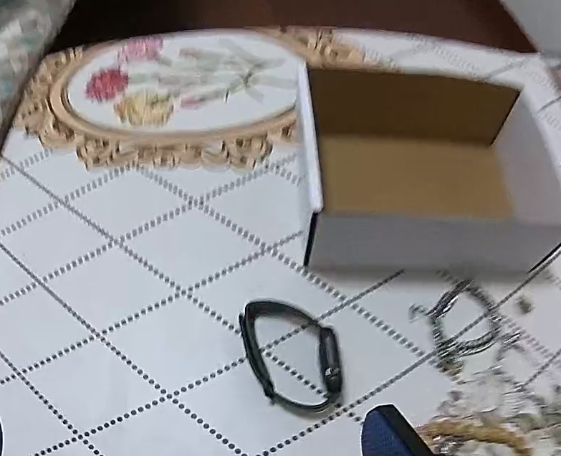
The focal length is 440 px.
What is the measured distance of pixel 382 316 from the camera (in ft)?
0.912

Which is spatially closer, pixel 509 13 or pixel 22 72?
pixel 22 72

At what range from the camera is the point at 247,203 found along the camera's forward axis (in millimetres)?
314

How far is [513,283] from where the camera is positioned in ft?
0.963

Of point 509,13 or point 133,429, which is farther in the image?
point 509,13

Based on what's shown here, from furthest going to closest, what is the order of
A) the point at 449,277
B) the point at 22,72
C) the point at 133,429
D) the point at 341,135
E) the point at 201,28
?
the point at 201,28, the point at 22,72, the point at 341,135, the point at 449,277, the point at 133,429

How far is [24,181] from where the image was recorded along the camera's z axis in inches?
12.55

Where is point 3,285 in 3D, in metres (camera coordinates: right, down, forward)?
(-0.201, 0.039, 0.274)

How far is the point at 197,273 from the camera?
11.27 inches

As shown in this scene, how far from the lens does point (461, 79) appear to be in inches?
11.44

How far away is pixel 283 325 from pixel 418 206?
0.134 meters

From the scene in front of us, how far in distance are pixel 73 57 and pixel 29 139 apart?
11.3 cm

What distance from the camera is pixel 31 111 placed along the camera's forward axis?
35.6 centimetres

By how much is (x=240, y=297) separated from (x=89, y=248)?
0.114 meters

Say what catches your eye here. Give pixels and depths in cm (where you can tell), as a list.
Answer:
- wooden bead bracelet [496,434]
- silver chain bracelet [463,325]
- black wristband [291,360]: 26.2 cm
- patterned table [119,310]: 27.1 cm

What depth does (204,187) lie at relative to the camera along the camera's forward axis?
0.319 meters

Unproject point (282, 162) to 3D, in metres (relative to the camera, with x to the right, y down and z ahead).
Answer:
(0.003, -0.049, 0.332)

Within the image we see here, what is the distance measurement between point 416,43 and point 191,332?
355mm
